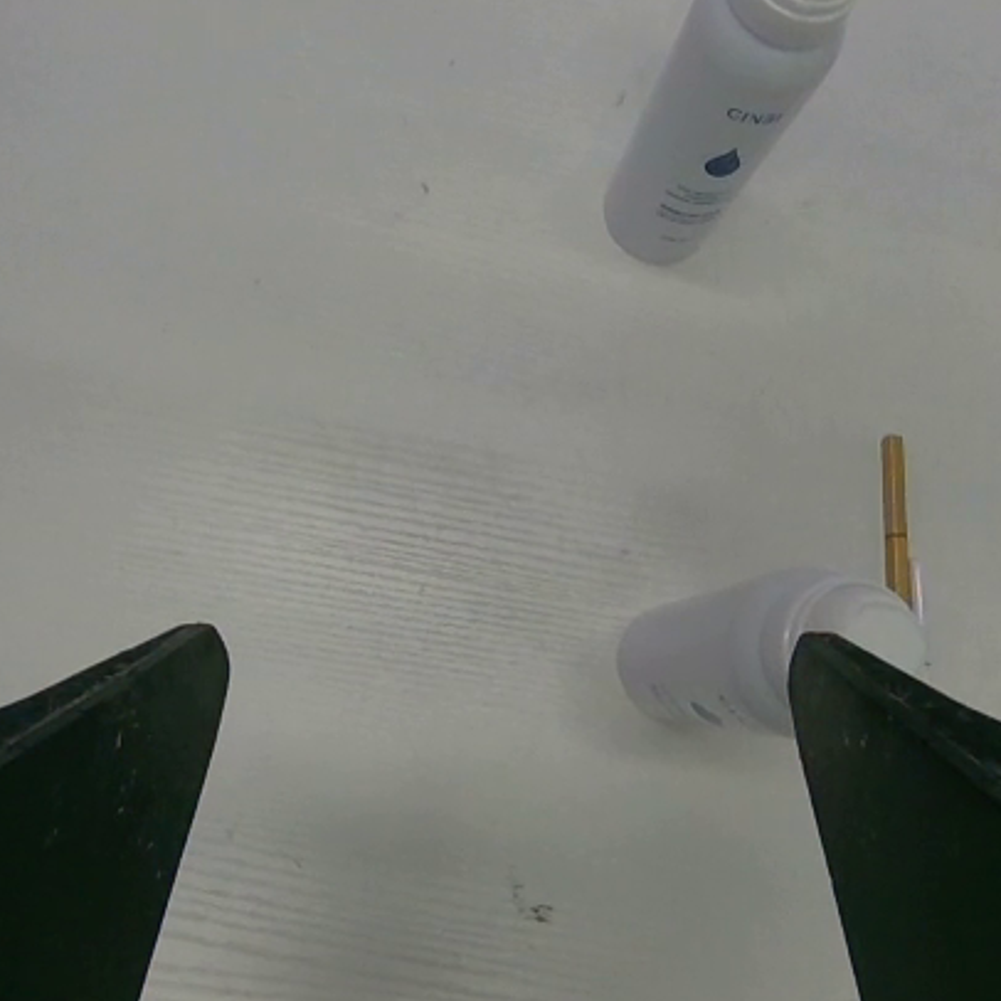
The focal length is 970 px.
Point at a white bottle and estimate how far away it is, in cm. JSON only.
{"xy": [758, 43], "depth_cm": 25.1}
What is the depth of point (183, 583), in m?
0.326
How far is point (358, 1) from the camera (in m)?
0.373
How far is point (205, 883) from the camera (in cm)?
31.1
